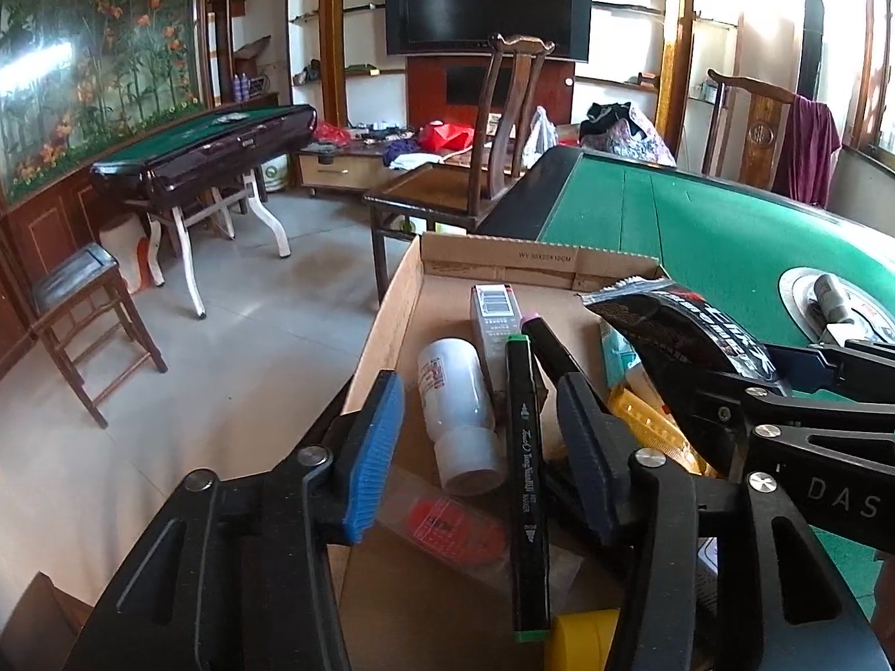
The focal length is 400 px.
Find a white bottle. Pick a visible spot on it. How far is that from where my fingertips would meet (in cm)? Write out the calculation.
Where the fingertips would meet: pixel (477, 393), depth ~ 13.1 cm
White bottle: pixel (456, 407), depth ~ 17.5 cm
Ahead = object depth - fingertip depth = 17.5 - 13.1 = 4.4 cm
Right of the fingertips ~ -1.0 cm
Down from the fingertips ~ 1.9 cm
Straight-line distance = sqrt(ahead**2 + right**2 + down**2) = sqrt(4.4**2 + (-1.0)**2 + 1.9**2) = 4.9 cm
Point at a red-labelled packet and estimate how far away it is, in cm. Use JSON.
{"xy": [449, 523], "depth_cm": 15.2}
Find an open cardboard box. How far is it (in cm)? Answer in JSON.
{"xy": [521, 261], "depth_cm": 31.4}
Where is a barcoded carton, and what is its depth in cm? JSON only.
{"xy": [496, 311], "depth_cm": 24.1}
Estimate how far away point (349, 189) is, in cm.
236.1
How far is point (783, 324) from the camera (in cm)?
30.1
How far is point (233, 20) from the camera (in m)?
2.187
